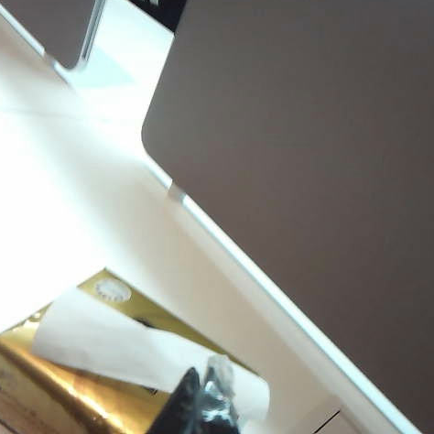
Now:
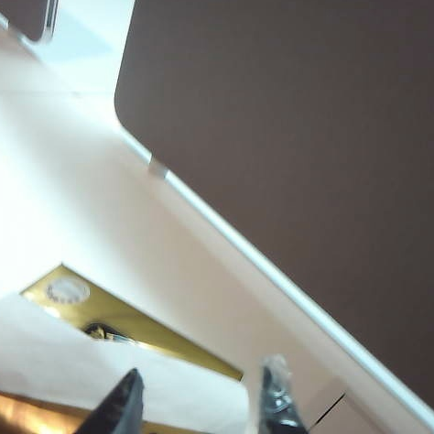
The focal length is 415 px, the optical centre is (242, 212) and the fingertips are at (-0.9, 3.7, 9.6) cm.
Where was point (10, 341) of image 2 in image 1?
[77, 324]
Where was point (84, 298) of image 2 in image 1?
[127, 298]
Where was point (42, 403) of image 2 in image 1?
[99, 377]
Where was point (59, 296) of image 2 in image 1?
[107, 294]
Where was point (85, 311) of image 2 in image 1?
[128, 308]
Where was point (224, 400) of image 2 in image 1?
[250, 389]
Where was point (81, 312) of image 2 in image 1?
[125, 309]
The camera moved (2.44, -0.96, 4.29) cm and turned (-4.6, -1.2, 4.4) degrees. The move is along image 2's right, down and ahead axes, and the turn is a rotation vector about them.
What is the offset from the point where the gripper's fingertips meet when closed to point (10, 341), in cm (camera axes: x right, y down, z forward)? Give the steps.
In image 1: (77, 324)
Lens distortion: small
Without the rotation = (77, 324) rotated by (4.6, 1.2, -4.4) degrees = (98, 300)
Shift in x = 98 − 10 = 88 px
Pixels from centre = 98 − 242 = -144 px
Depth = (focal length × move right − pixels from centre × move ahead) / shift = (415 × 2.44 − (-144) × 4.29) / 88 = (1012.6 − (-617.76)) / 88 = 1630.36 / 88 = 18.5 cm
Right of the camera = (x − centre x) × depth / focal length = (10 − 242) × 18.5 / 415 = -10.3 cm
Down from the camera = (y − centre y) × depth / focal length = (341 − 212) × 18.5 / 415 = 5.8 cm
Offset = (right, down, depth) − fingertips = (-10.3, 5.8, 18.5) − (-0.9, 3.7, 9.6) = (-9.4, 2.1, 8.9) cm
If I closed now, would that point be between the fingertips? no
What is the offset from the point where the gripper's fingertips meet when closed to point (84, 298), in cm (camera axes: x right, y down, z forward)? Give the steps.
In image 1: (127, 298)
Lens distortion: small
Without the rotation = (127, 298) rotated by (4.6, 1.2, -4.4) degrees = (143, 271)
Shift in x = 143 − 84 = 59 px
Pixels from centre = 143 − 242 = -99 px
Depth = (focal length × move right − pixels from centre × move ahead) / shift = (415 × 2.44 − (-99) × 4.29) / 59 = (1012.6 − (-424.71)) / 59 = 1437.31 / 59 = 24.4 cm
Right of the camera = (x − centre x) × depth / focal length = (84 − 242) × 24.4 / 415 = -9.3 cm
Down from the camera = (y − centre y) × depth / focal length = (298 − 212) × 24.4 / 415 = 5.1 cm
Offset = (right, down, depth) − fingertips = (-9.3, 5.1, 24.4) − (-0.9, 3.7, 9.6) = (-8.4, 1.4, 14.8) cm
If I closed now, would that point be between the fingertips? no
